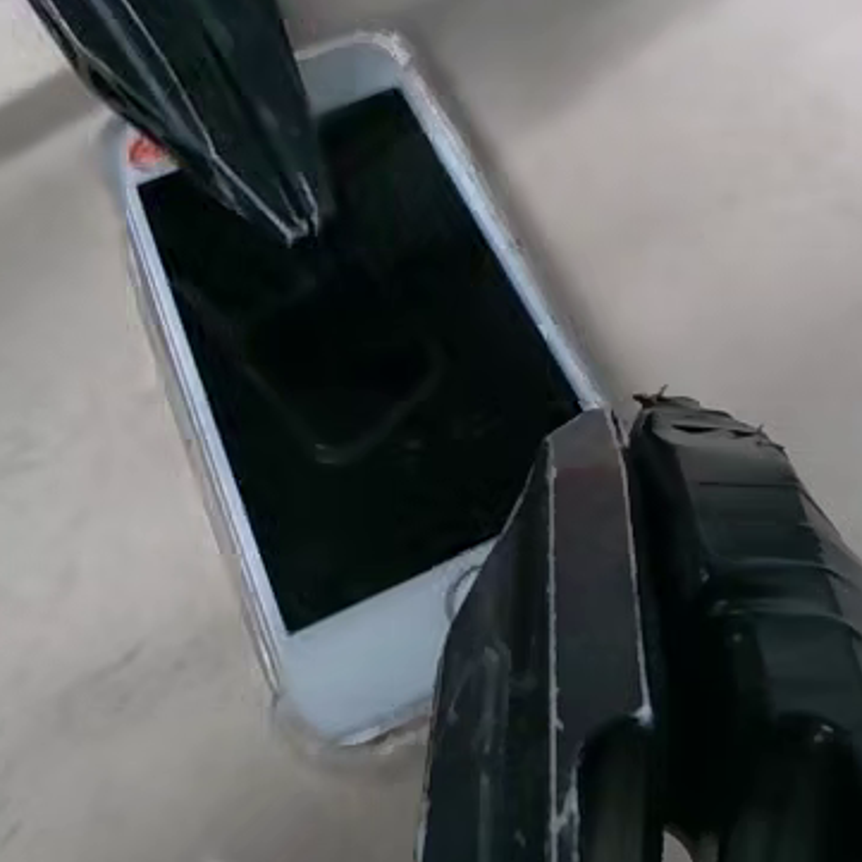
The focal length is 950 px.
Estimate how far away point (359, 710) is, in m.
0.130
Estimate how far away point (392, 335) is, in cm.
15.1
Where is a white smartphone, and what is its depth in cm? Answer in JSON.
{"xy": [368, 380], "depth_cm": 14.8}
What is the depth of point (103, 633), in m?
0.137
